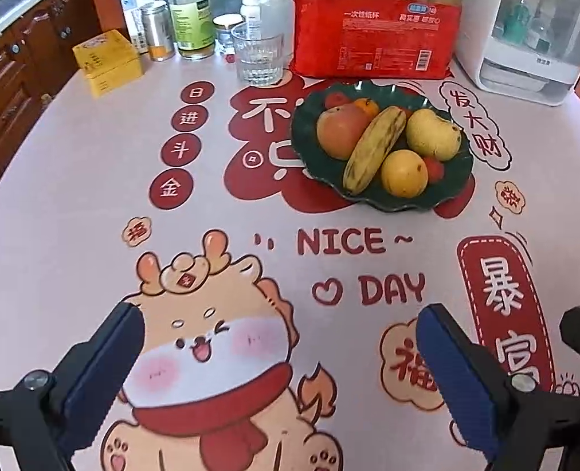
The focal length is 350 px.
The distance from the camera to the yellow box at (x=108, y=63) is 49.2 cm.
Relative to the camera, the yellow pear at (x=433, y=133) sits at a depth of 38.4 cm.
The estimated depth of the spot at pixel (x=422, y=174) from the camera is 35.9 cm.
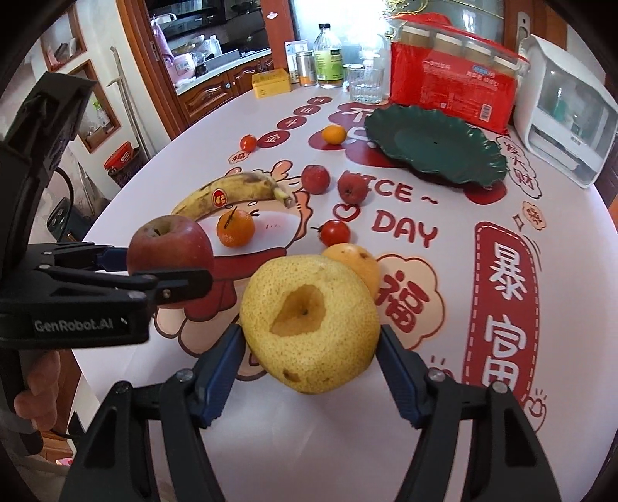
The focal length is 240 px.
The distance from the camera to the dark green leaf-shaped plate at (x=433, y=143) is 30.0 cm.
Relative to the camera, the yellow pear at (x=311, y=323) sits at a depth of 9.3 cm.
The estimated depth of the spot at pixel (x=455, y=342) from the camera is 16.4 cm.
